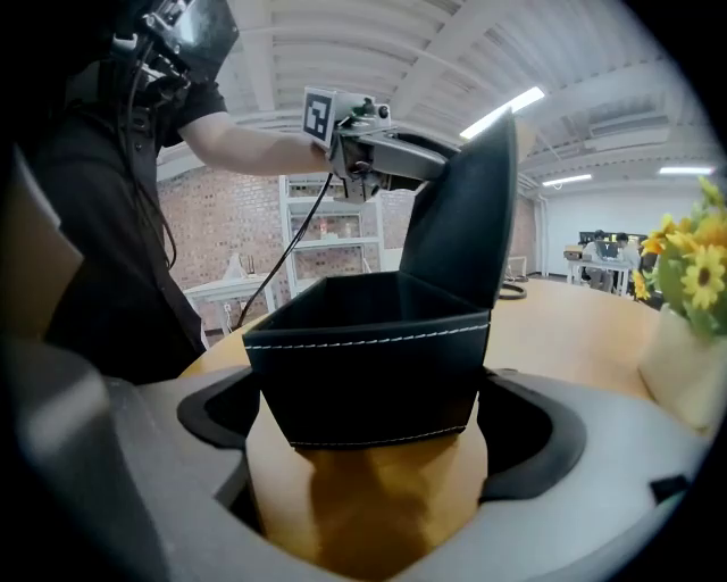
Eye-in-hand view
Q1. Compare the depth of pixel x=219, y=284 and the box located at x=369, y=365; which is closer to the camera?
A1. box located at x=369, y=365

